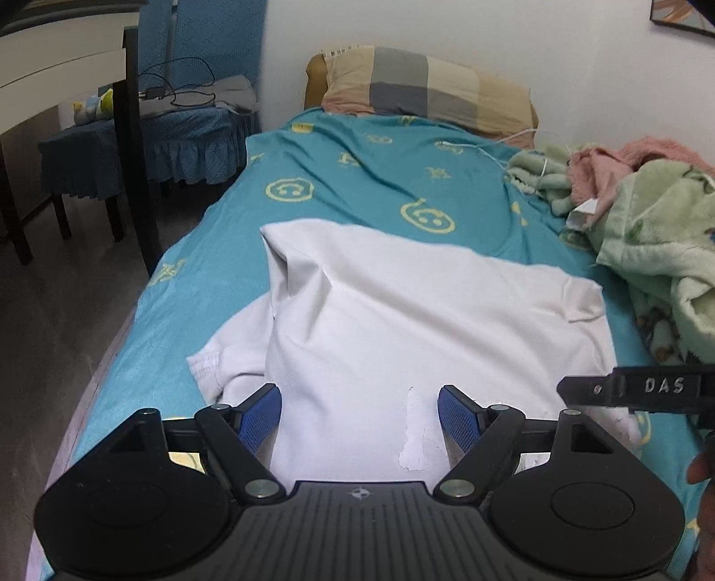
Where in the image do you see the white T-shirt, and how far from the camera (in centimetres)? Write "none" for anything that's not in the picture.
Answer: (402, 322), 20.1 cm
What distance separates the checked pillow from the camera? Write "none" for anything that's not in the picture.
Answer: 81.5 cm
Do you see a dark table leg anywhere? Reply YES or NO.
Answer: YES
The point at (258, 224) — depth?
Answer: 36.5 cm
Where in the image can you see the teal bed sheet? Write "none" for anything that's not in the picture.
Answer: (358, 179)
